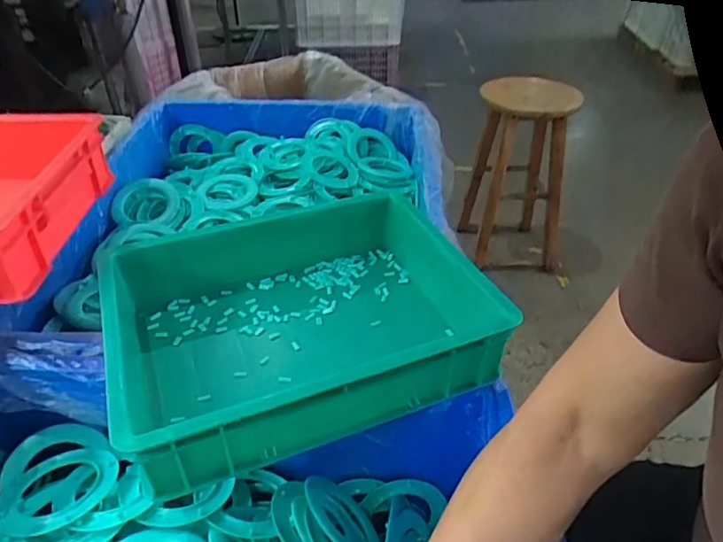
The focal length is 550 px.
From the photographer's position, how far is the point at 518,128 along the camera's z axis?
5.164 feet

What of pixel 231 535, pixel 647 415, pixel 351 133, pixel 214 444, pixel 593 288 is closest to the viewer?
pixel 647 415

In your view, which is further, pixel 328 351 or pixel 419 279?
pixel 419 279

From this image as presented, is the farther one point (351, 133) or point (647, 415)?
point (351, 133)

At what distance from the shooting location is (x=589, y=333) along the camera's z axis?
0.364 metres

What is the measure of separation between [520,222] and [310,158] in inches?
44.33

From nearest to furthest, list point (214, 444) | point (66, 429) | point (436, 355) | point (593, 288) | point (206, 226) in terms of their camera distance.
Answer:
point (214, 444), point (436, 355), point (66, 429), point (206, 226), point (593, 288)

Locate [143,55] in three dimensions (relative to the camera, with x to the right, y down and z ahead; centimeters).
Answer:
(-97.1, -95.9, 242.7)

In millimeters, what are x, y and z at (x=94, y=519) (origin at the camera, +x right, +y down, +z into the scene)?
(-241, 224, 492)

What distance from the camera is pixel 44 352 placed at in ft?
1.802

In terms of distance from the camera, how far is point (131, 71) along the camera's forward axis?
2.586 metres

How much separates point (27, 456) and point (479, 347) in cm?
46.9

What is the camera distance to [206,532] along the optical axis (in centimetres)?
52.3

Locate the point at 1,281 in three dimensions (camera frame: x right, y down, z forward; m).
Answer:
(-0.326, 0.009, 0.495)

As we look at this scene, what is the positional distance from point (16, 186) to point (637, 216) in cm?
167.0

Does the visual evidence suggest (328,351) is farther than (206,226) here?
No

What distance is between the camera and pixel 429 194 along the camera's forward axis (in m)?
0.830

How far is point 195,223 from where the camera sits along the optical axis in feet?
2.934

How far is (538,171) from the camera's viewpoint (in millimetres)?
1746

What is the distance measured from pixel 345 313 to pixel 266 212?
381mm

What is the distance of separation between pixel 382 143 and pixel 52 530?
0.899m

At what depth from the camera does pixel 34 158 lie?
2.399 ft

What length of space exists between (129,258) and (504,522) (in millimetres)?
435
